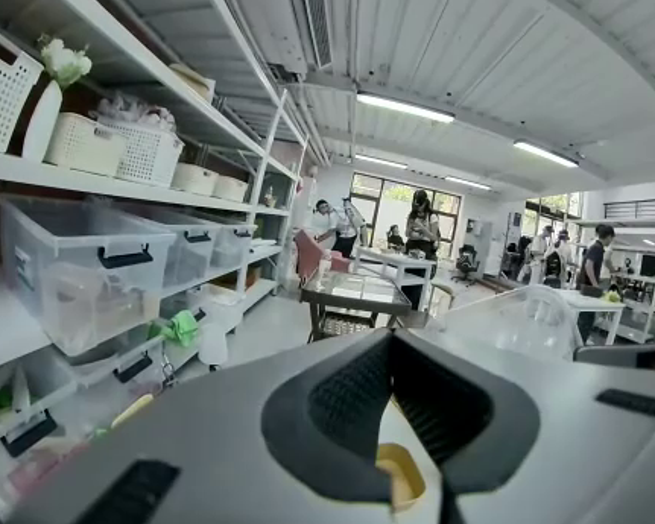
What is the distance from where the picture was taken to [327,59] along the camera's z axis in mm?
1821

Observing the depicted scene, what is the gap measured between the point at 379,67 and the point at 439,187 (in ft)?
9.890

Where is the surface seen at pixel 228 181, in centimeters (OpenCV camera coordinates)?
(-64.5, -48.6, 140.6)

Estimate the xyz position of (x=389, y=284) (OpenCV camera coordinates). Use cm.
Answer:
(45.1, 17.7, 166.5)

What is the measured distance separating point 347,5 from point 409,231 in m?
2.437

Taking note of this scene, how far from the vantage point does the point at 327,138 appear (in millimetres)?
4367

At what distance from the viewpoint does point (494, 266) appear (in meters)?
4.236

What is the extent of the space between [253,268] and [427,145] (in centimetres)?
382.3

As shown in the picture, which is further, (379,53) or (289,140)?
(289,140)

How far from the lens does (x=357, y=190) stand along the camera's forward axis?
15.628 feet

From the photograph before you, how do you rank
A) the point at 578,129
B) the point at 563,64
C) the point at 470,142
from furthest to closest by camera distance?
the point at 470,142 > the point at 578,129 > the point at 563,64

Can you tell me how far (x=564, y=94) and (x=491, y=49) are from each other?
1.095 m

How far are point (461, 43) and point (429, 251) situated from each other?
7.475ft

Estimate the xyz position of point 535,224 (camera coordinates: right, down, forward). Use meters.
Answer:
(4.535, -0.674, 3.717)

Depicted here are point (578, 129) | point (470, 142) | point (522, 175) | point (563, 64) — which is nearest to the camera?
point (563, 64)

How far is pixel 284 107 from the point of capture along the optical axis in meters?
2.763

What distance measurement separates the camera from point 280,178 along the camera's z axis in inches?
104.53

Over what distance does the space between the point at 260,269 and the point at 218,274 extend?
51.32 inches

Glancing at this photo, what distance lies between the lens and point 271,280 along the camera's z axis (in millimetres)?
2841

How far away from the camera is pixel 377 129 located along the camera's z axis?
3.752 metres

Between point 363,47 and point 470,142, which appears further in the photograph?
point 470,142

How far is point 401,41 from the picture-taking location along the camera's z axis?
4.957 ft

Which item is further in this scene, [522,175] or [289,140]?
[522,175]
